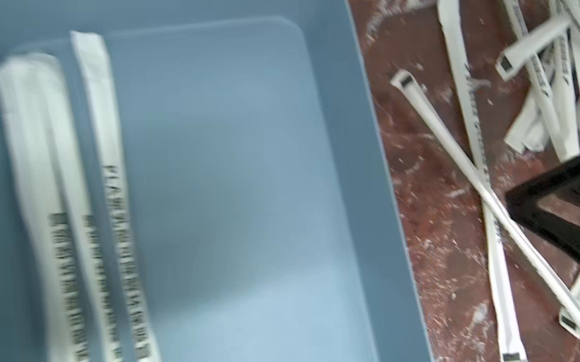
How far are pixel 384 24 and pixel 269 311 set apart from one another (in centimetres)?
18.2

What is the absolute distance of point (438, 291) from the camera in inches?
8.68

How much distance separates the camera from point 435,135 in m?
0.23

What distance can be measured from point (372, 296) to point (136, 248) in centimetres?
12.9

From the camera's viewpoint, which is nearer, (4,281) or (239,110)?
(4,281)

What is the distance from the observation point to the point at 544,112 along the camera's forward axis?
25.6cm

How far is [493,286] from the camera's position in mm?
231

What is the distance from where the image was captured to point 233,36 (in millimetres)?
204

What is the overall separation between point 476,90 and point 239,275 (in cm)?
19.3

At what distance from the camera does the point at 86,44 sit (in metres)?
0.17

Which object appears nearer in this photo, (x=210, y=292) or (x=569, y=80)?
(x=210, y=292)

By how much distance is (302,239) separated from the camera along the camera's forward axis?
20.0 cm

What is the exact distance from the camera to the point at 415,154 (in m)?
0.23

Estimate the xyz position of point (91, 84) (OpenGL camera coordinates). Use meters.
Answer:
(-0.101, 0.046, -0.172)

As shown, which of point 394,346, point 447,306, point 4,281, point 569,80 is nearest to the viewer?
point 4,281

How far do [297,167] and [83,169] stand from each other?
112 millimetres

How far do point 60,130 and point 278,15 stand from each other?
0.13m

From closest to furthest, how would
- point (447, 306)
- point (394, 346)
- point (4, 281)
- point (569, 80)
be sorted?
point (4, 281) < point (394, 346) < point (447, 306) < point (569, 80)

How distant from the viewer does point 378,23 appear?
0.769ft

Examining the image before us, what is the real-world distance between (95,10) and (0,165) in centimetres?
8.3

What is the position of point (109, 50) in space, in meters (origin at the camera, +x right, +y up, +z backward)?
(-0.095, 0.064, -0.181)

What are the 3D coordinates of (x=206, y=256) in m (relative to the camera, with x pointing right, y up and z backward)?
(-0.045, -0.037, -0.183)
